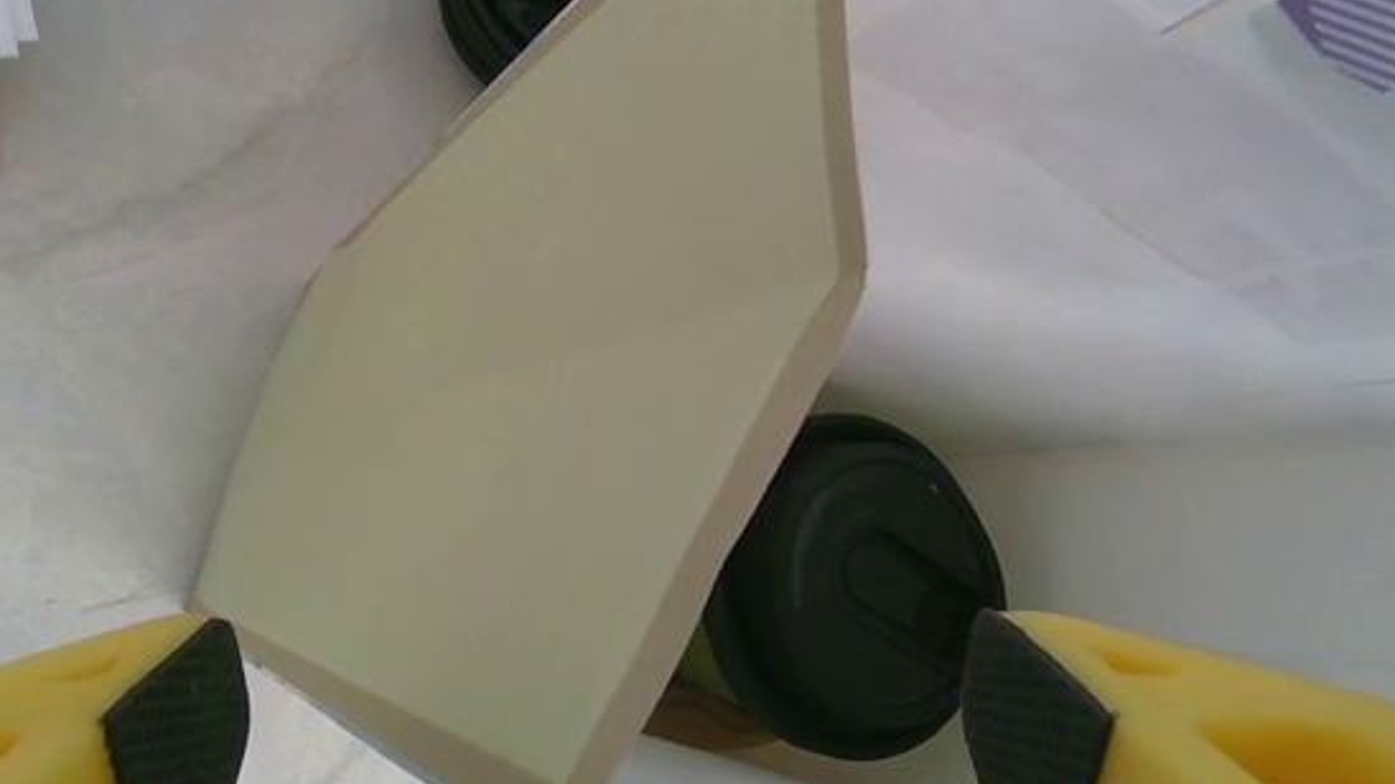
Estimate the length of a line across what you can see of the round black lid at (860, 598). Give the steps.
Actual size ≈ 8.3 cm
Opposite edges: (789, 741), (931, 456)
Size in the image = √((931 - 789)² + (741 - 456)²) = 318 px
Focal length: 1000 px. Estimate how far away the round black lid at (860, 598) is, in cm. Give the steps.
Distance = focal length × actual size / size in the image = 1000 × 8.3 / 318 = 26.1 cm
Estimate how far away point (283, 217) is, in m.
0.335
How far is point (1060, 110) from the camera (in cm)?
16.2
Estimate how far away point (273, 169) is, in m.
0.336
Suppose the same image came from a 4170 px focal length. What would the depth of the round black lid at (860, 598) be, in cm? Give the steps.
Distance = focal length × actual size / size in the image = 4170 × 8.3 / 318 = 108.8 cm
